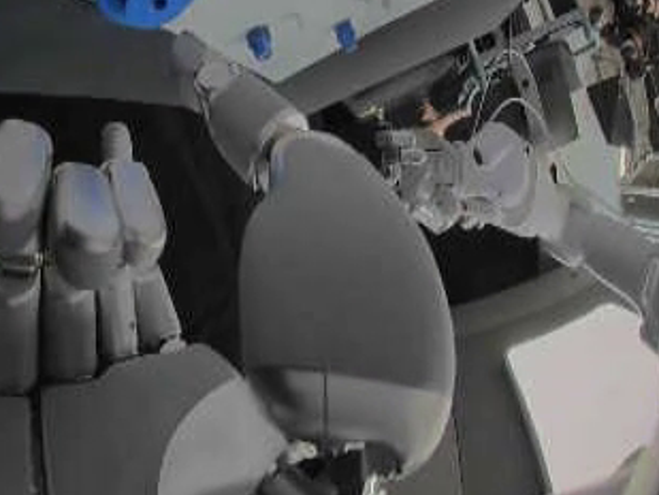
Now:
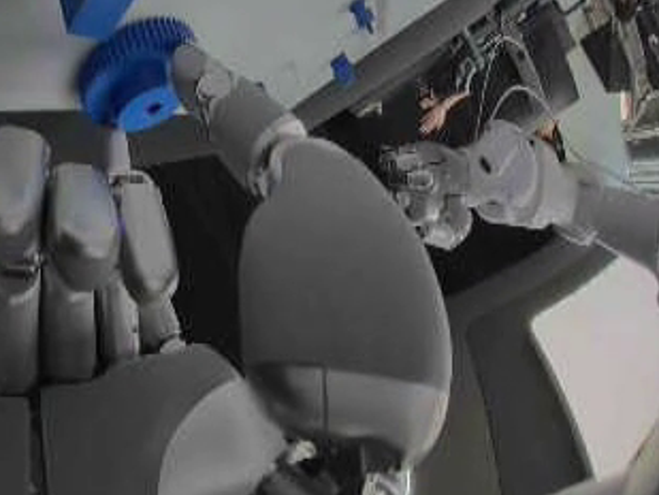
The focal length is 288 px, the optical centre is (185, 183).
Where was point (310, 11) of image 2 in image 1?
out of view
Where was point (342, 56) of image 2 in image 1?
[347, 23]
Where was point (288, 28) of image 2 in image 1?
out of view
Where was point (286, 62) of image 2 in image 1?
[292, 12]
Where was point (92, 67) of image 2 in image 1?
out of view
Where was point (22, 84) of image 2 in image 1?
out of view
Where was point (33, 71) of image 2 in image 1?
out of view
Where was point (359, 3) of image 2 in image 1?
out of view
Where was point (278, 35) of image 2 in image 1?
out of view
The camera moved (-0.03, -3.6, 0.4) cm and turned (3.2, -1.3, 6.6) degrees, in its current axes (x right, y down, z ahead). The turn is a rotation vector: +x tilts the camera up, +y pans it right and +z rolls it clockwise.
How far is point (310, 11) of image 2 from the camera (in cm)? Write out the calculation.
In image 1: out of view, so can't triangulate
Estimated depth ≈ 16.1 cm
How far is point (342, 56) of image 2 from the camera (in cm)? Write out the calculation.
In image 1: (347, 23)
Lens distortion: too large to triangulate
Estimated depth ≈ 25.8 cm
